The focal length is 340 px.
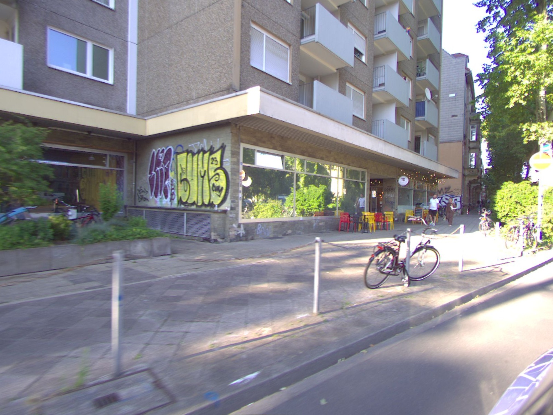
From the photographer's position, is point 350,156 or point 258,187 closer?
point 258,187

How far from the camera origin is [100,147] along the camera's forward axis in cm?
1223

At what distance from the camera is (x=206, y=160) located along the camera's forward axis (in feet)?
35.8

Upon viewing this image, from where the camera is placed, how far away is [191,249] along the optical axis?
838 cm

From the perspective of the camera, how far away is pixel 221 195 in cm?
1046

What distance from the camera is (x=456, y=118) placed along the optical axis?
135ft

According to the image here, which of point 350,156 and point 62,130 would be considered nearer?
point 62,130

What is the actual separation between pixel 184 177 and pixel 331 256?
5.88 meters

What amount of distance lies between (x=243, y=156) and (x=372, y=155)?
892 cm

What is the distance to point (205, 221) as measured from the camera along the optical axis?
1026 cm

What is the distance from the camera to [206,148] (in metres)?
10.9

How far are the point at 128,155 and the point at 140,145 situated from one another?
0.64 meters

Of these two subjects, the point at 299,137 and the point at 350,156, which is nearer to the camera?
the point at 299,137

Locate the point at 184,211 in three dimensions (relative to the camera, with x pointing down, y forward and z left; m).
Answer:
(0.11, 10.85, 2.97)

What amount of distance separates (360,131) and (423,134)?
1605 cm

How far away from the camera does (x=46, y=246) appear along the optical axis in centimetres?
578

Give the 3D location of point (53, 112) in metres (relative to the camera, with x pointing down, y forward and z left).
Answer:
(-2.74, 9.86, 6.70)

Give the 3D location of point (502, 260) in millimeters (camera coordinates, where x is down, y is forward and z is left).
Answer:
(1241, 8786, -5514)

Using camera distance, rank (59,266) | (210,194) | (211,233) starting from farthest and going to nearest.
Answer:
(210,194)
(211,233)
(59,266)

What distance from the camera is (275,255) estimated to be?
810 cm

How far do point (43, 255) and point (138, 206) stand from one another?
22.9 feet

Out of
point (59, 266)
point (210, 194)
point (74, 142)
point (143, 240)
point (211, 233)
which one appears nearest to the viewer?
point (59, 266)

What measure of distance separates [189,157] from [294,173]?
12.8ft
